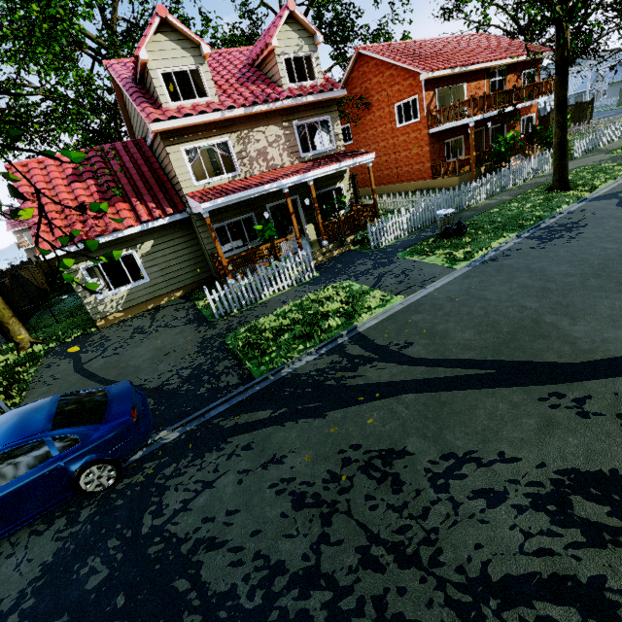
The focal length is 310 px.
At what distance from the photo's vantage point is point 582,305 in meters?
6.33

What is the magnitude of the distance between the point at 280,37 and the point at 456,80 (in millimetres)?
13565

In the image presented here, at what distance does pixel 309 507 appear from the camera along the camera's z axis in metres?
4.02

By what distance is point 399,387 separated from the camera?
18.3 feet

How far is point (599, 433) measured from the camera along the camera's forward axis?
393 cm

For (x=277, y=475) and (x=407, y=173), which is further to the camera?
(x=407, y=173)

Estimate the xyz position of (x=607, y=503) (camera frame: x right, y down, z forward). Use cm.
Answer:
(311, 202, 326)

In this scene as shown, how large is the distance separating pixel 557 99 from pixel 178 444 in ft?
59.8

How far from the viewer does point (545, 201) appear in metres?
13.1

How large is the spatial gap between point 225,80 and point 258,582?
1616 cm

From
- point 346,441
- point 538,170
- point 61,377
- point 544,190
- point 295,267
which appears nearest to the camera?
point 346,441

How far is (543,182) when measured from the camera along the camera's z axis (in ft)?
52.9

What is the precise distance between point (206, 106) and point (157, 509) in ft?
42.3

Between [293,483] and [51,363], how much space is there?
33.9 ft

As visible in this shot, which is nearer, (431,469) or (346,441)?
(431,469)

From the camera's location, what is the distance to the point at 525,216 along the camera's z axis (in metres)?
12.2

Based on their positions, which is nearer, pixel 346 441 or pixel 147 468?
pixel 346 441

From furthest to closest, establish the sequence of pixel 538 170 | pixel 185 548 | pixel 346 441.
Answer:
pixel 538 170
pixel 346 441
pixel 185 548

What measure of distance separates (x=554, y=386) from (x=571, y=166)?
64.1 feet

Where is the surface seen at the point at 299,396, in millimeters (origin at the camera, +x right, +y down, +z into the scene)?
(-218, 1658, 6062)

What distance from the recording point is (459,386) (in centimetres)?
523

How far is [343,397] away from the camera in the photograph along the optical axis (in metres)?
5.72

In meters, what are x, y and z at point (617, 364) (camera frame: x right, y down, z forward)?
(4.74, 0.83, 4.80)
